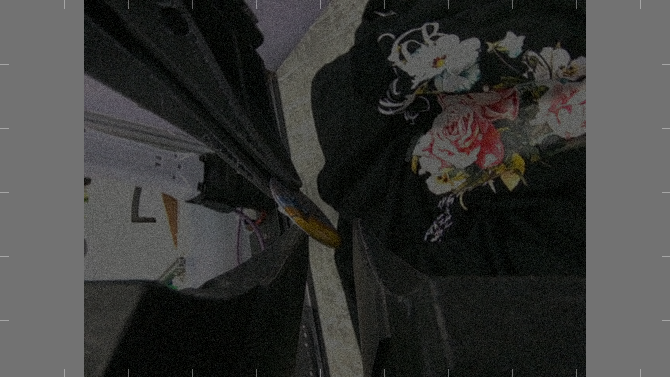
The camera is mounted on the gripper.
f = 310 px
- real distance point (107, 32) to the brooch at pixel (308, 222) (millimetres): 95
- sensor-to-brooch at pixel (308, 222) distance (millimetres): 126
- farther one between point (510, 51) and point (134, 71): point (510, 51)
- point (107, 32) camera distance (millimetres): 101
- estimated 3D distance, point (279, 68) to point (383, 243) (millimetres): 478
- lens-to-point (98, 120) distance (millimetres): 648
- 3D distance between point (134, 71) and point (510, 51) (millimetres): 265
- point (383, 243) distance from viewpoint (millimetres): 338
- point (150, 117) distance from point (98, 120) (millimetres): 98
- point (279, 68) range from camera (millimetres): 654
